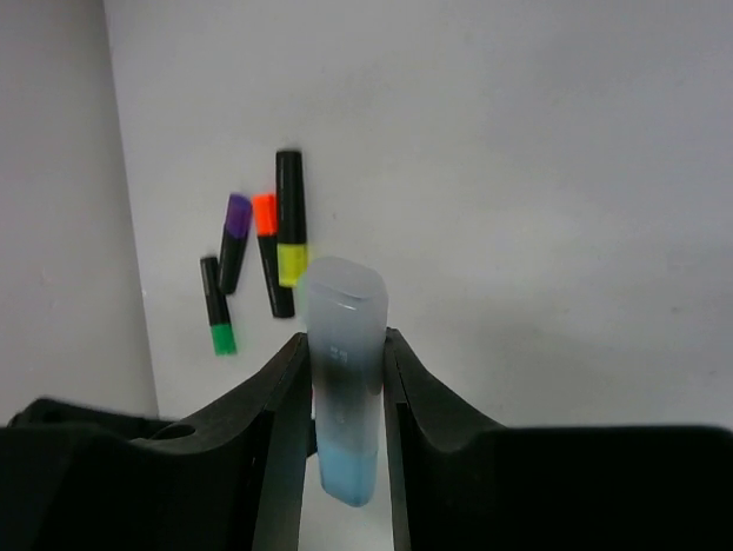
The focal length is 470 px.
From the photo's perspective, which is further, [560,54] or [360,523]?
[360,523]

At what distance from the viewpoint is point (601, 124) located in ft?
0.65

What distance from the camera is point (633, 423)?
0.21 metres

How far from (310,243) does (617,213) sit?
22.1 centimetres

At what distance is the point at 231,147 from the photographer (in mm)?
424

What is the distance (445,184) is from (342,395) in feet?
0.51

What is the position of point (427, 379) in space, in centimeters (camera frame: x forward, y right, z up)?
(10.0, 1.3, -2.2)

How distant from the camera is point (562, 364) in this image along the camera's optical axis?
227mm

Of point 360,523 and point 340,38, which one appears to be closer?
point 340,38

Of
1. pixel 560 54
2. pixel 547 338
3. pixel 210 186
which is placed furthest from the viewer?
pixel 210 186

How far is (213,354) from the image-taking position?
52.6cm

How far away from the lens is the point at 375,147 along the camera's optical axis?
0.29m

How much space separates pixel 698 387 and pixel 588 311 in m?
0.05

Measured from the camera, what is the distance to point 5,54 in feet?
1.94

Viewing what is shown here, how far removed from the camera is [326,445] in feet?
0.51

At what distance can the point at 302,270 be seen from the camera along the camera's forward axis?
36.2 cm

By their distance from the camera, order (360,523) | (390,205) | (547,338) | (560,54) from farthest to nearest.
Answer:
(360,523)
(390,205)
(547,338)
(560,54)

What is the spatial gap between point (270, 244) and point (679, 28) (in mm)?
291

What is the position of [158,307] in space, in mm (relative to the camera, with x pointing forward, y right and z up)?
(636, -286, -45)

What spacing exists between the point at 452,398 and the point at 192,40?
47.6 centimetres

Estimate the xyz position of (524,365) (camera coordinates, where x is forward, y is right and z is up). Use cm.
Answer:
(24.3, 8.3, -4.7)

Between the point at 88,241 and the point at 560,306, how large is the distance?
66.7 centimetres

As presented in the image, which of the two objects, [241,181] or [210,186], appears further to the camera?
[210,186]
